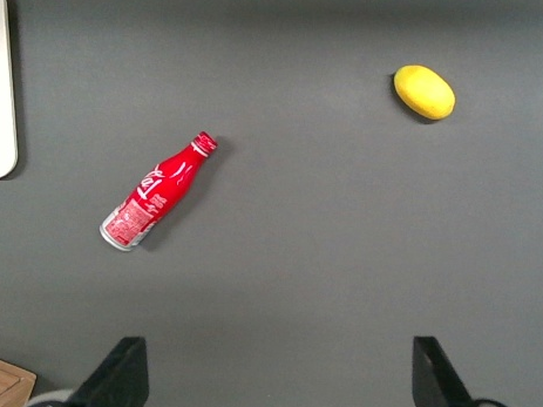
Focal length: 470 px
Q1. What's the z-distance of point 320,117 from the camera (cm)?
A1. 57.9 centimetres.

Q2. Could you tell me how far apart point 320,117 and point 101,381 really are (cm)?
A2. Roughly 49.3 centimetres.

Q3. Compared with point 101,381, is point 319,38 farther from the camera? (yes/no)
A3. Yes.

